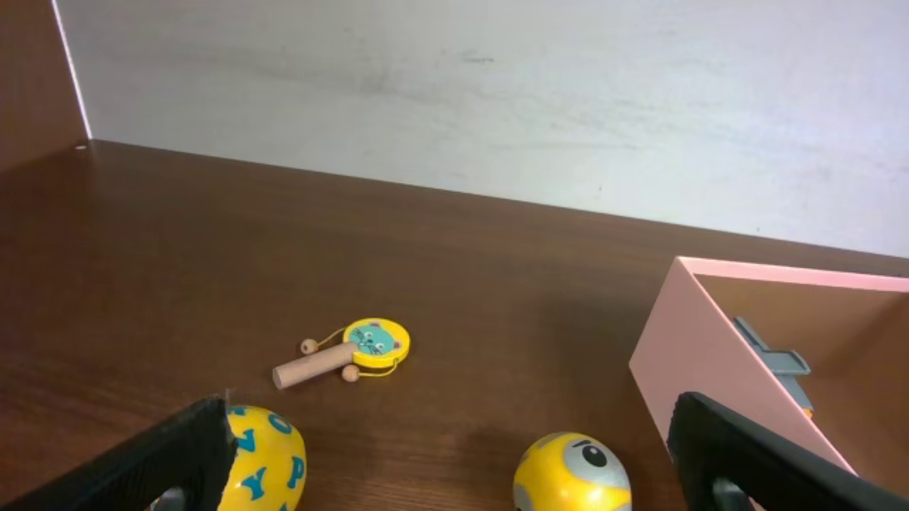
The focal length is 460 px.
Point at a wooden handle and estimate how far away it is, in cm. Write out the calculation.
Position in the image: (310, 366)
Edges: (273, 380), (357, 349)
Size in the image = √((357 − 273)² + (380 − 349)²) = 90 px
True size ≈ 5.9 cm
Depth = focal length × true size ÷ size in the image = 460 × 5.9 ÷ 90 = 30.2 cm
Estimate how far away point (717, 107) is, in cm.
54.3
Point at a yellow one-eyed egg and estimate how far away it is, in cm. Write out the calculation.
Position in the image: (570, 476)
Edges: (516, 471), (625, 471)
Size in the image = 625 − 516 = 109 px
True size ≈ 5.3 cm
Depth = focal length × true size ÷ size in the image = 460 × 5.3 ÷ 109 = 22.4 cm
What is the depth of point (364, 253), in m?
0.466
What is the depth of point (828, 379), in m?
0.377
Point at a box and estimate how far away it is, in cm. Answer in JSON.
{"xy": [831, 314], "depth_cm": 33.8}
